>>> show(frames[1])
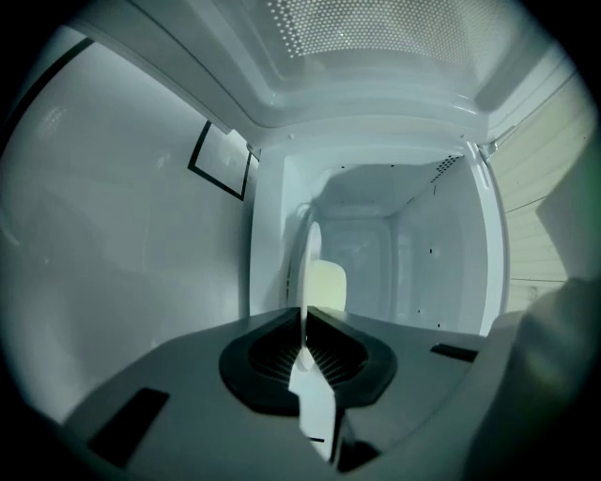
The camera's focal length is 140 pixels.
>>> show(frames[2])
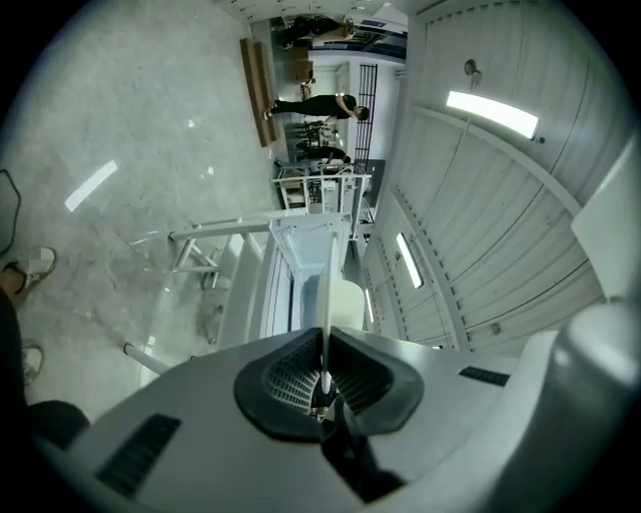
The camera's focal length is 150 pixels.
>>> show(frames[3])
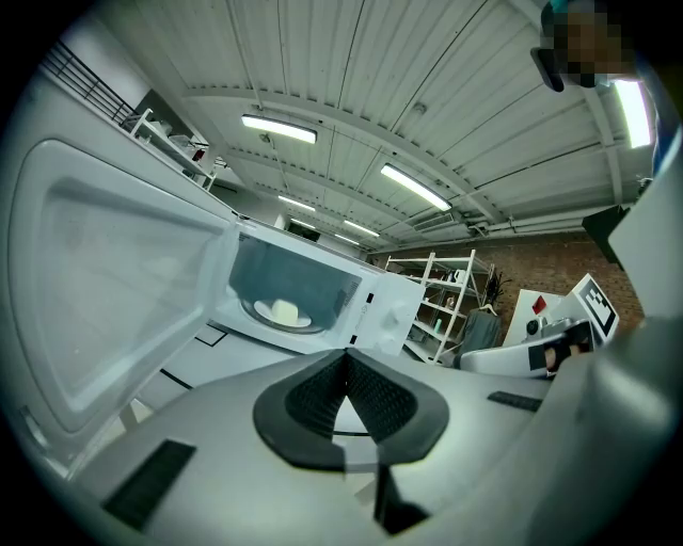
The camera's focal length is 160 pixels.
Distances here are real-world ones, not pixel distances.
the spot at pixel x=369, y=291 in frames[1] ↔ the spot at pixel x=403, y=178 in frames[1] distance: 26.1 cm.
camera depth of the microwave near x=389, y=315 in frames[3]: 32.0 cm.
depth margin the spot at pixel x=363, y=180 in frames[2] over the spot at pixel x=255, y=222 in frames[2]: 210.7 cm.
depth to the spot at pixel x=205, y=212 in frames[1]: 9.8 cm.
